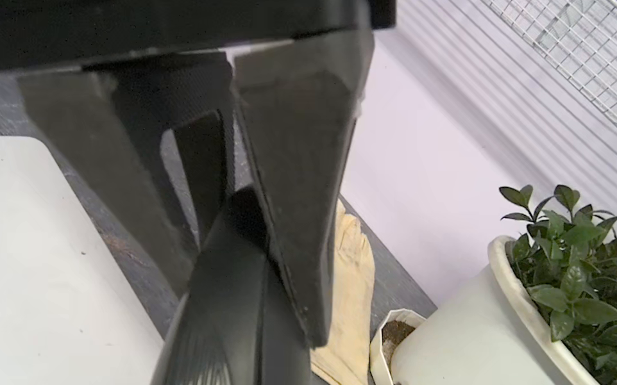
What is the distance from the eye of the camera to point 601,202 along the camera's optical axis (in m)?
0.49

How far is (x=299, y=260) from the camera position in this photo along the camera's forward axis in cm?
9.9

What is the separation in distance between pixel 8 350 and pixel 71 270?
0.189 feet

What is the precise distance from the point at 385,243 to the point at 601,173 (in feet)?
0.80

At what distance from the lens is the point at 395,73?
57.3 cm

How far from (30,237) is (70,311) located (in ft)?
0.16

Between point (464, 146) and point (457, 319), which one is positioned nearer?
point (457, 319)

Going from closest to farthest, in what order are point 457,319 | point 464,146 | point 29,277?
point 29,277 → point 457,319 → point 464,146

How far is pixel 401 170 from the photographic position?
1.888 ft

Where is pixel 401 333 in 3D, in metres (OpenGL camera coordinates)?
(0.095, -0.137, -0.442)

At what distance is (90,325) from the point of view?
0.727 ft

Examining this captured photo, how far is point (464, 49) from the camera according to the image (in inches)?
21.20

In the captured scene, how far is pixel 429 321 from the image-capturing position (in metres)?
0.38

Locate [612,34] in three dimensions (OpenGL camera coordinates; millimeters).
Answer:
(302, 144, -473)

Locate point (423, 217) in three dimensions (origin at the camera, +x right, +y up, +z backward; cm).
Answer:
(14.5, -3.3, -56.4)

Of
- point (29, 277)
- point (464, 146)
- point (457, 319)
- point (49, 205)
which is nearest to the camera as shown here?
point (29, 277)

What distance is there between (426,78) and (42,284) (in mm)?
475

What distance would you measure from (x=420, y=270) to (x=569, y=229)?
0.863 ft

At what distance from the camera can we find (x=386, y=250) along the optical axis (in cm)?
57.4

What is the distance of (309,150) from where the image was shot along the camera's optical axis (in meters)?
0.08

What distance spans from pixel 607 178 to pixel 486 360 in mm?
285

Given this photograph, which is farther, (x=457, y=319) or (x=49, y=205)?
(x=457, y=319)
